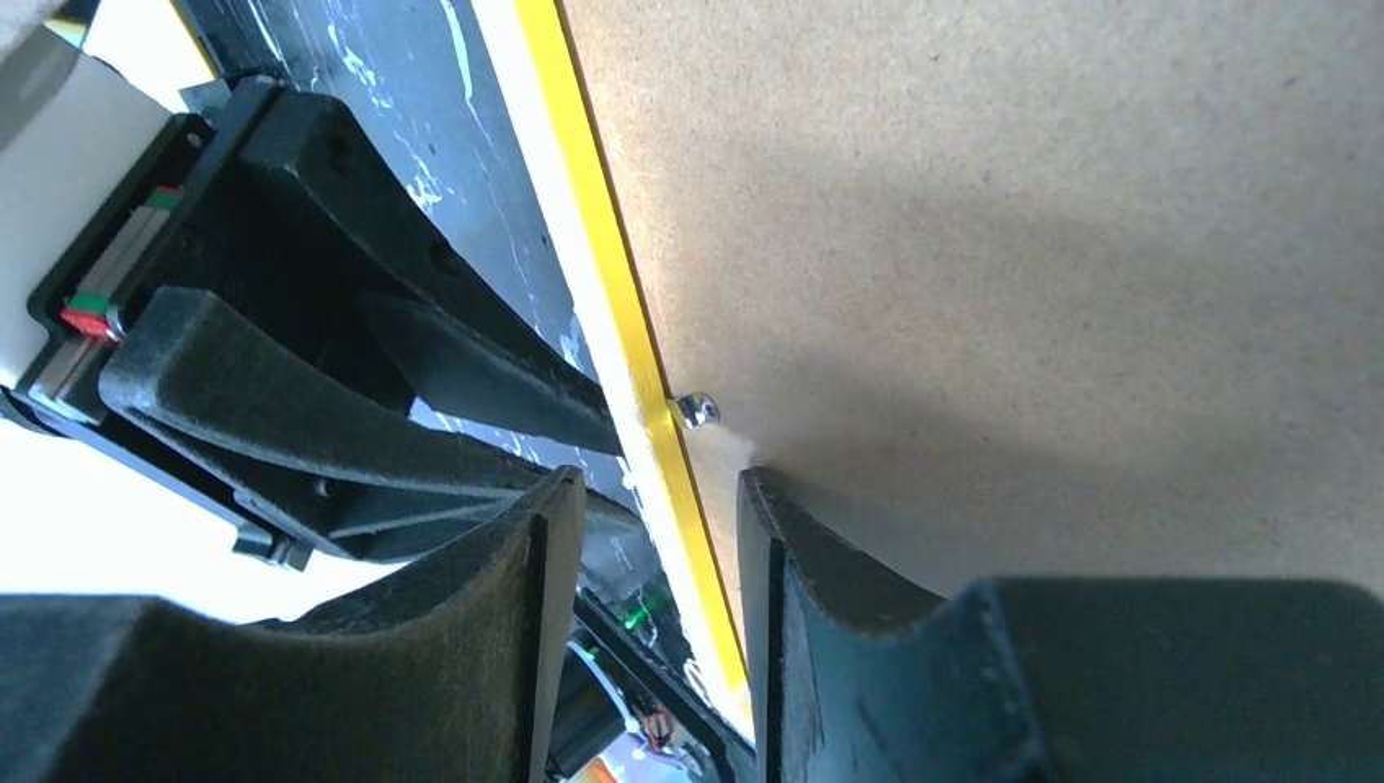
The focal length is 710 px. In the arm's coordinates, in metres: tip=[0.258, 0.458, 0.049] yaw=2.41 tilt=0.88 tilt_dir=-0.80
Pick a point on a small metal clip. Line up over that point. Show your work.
Small metal clip: pixel (699, 408)
Where the gripper would land: (717, 441)
Offset right in the image ≈ -0.005 m
Offset up in the image ≈ 0.008 m
Image right, in the arm's axes = (cos(yaw), sin(yaw)) = (cos(2.41), sin(2.41)) = (-0.744, 0.668)
Image up, in the arm's axes = (-sin(yaw), cos(yaw)) = (-0.668, -0.744)
Move = offset right * image right + offset up * image up = -0.005 * (-0.744, 0.668) + 0.008 * (-0.668, -0.744) = (-0.002, -0.009) m
New position = tip + move = (0.258, 0.458) + (-0.002, -0.009) = (0.256, 0.449) m
Length of the move = sqrt((-0.002)^2 + (-0.009)^2) = 0.009 m
Lined up to begin with (within 0.02 m)? 0.009 < 0.02, so yes
